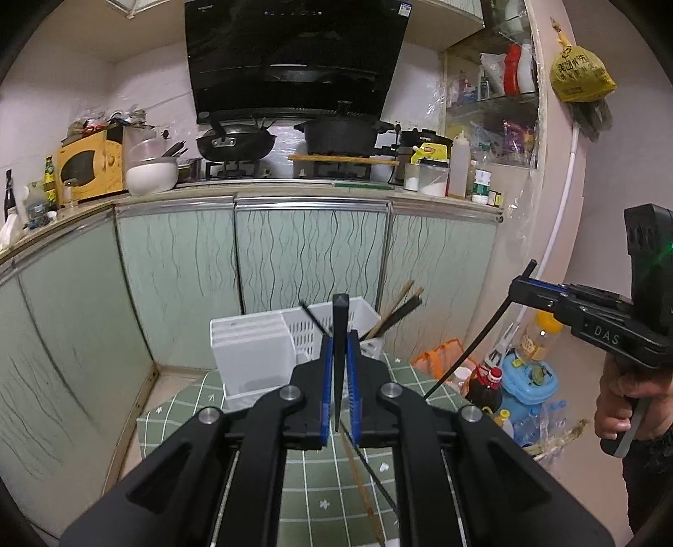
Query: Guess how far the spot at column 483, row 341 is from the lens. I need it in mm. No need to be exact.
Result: 889 millimetres
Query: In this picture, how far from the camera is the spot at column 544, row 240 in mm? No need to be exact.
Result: 649 millimetres
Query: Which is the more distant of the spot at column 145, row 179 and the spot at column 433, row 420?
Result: the spot at column 145, row 179
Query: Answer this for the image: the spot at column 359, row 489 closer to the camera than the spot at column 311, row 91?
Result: yes
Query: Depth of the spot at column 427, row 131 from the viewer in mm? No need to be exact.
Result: 950 millimetres
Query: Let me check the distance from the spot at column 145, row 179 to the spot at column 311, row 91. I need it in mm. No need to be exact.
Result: 781 millimetres
